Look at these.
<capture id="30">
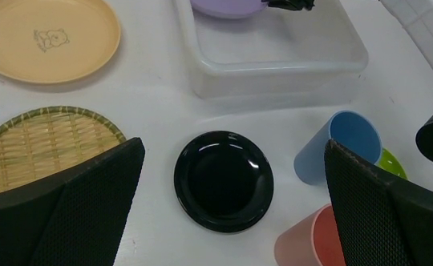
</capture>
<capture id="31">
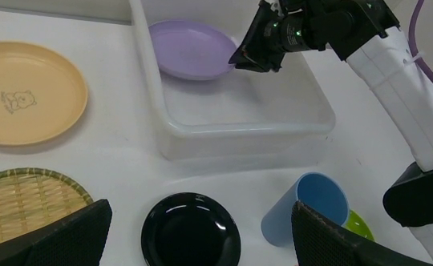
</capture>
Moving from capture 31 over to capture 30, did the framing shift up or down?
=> down
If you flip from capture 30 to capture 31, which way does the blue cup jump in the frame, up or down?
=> down
